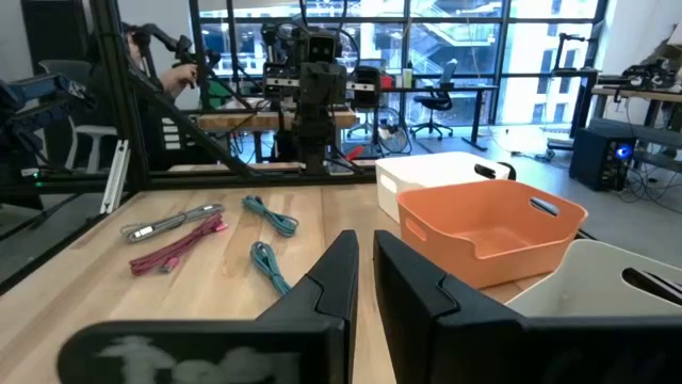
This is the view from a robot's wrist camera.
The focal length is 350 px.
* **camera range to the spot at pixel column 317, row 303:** 6 centimeters
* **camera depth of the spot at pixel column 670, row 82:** 297 centimeters
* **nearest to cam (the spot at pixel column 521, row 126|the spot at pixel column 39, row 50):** The spot at pixel column 39, row 50
